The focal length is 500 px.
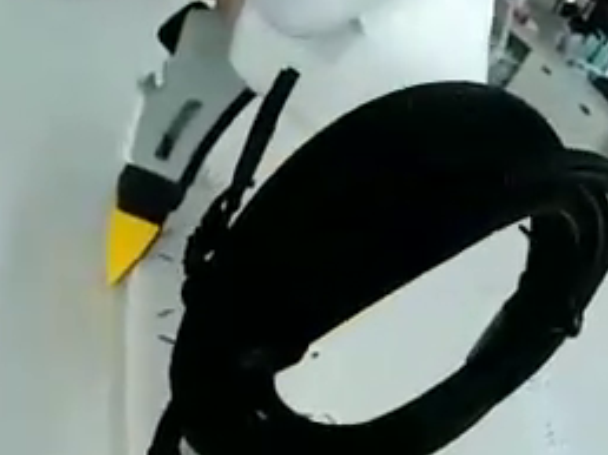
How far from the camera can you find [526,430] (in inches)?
11.48

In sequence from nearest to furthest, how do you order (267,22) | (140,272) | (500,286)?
(267,22), (140,272), (500,286)

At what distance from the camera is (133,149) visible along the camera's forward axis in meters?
0.182

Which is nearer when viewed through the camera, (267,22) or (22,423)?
(267,22)

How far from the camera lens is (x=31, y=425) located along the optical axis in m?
0.165

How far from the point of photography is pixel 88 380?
0.628ft

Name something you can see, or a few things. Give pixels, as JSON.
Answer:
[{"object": "cable coil", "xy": [399, 293]}]

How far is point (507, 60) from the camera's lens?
8.712 feet

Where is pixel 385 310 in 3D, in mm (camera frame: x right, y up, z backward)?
(53, -52, -314)

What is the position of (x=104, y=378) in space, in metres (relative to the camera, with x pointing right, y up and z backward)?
(-0.085, -0.065, -0.197)

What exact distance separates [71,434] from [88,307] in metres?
0.065

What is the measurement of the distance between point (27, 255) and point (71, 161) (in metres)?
0.081

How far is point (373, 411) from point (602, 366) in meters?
0.294

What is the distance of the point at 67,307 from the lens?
0.691ft

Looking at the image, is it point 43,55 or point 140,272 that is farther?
point 43,55

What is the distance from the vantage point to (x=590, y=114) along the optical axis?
218.0 centimetres

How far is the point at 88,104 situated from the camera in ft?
1.072

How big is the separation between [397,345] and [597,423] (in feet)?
0.696
